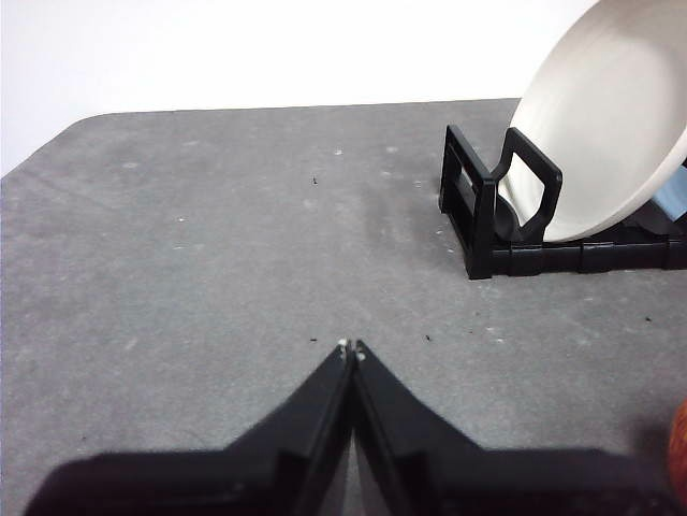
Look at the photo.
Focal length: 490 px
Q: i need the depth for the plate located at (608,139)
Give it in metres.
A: Looks like 0.367 m.
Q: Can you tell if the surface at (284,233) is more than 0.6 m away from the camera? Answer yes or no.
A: no
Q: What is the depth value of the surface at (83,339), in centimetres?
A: It's 31.6 cm away.
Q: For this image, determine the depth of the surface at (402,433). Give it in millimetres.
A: I'd say 83 mm.
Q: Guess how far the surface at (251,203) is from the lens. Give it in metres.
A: 0.477 m.
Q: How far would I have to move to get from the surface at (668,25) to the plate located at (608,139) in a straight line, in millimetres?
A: Roughly 83 mm.
